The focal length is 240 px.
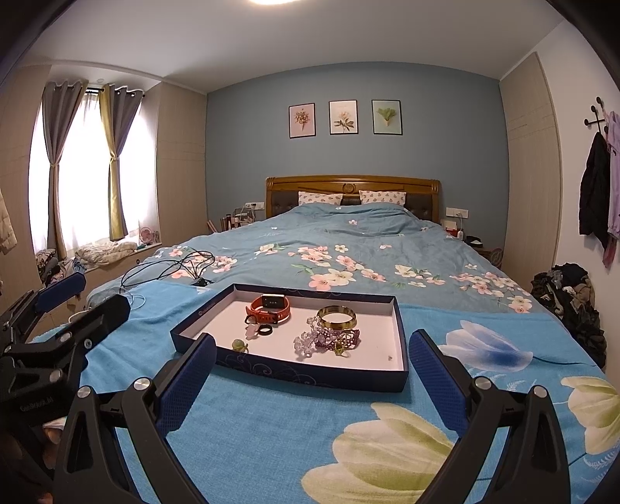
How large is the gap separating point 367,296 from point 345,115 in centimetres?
233.9

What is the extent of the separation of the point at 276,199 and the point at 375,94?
157.3 cm

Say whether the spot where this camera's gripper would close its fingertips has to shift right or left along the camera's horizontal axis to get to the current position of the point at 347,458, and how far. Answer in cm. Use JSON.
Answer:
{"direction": "right", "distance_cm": 2.9}

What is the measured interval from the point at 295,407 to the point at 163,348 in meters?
0.209

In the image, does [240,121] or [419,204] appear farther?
[240,121]

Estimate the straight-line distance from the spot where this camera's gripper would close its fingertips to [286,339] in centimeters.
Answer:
20.4

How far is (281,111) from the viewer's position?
2.226m

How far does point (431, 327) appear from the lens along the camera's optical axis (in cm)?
32.5

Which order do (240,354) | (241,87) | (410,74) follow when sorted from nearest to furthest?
1. (240,354)
2. (410,74)
3. (241,87)

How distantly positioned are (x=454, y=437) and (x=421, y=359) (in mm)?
151

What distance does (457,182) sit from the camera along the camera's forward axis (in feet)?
6.359

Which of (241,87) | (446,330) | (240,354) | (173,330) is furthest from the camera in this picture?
(241,87)

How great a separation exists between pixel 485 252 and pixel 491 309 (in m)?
1.941

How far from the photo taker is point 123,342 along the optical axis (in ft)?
0.893

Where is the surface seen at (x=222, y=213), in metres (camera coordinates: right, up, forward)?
(-1.134, 0.703, 2.834)

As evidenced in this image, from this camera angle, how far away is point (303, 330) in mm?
342

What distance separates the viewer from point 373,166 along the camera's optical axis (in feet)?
7.087

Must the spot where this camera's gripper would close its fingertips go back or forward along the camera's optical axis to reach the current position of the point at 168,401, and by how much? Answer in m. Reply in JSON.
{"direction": "back", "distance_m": 0.070}

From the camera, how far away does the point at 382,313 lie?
37.7cm

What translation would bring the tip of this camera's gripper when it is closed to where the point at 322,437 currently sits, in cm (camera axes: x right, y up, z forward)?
(0.9, -11.2, 4.2)

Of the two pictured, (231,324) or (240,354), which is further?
(231,324)

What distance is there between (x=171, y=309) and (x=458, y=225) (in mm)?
2488

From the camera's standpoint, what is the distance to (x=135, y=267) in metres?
0.908

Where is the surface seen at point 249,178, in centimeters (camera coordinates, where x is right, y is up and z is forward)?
(-72.3, 105.7, 257.9)

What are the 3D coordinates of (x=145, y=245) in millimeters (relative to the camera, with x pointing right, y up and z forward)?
(-1764, 246, 2091)

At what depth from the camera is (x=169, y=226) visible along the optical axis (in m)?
2.312

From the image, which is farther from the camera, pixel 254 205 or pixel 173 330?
pixel 254 205
